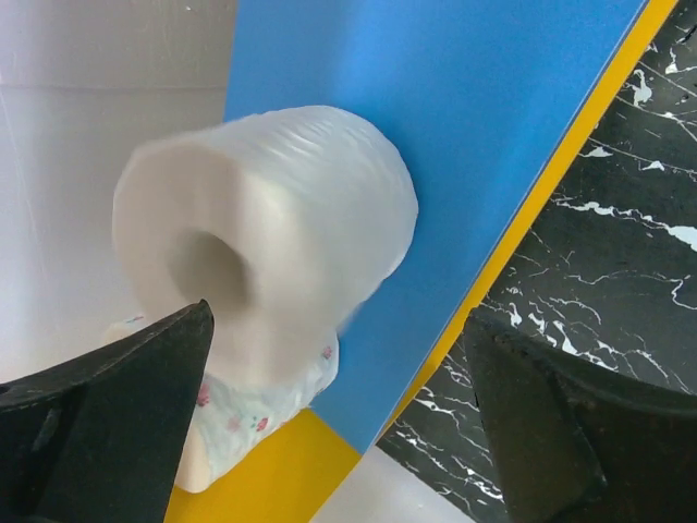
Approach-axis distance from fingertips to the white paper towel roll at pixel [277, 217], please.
about 2.4 centimeters
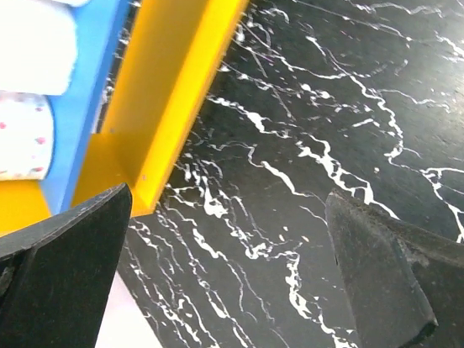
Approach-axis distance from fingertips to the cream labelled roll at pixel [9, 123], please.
about 17.2 centimeters
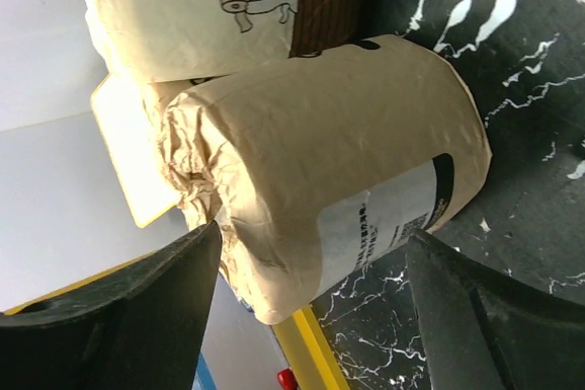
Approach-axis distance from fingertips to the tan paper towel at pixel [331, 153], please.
about 1.7 centimeters
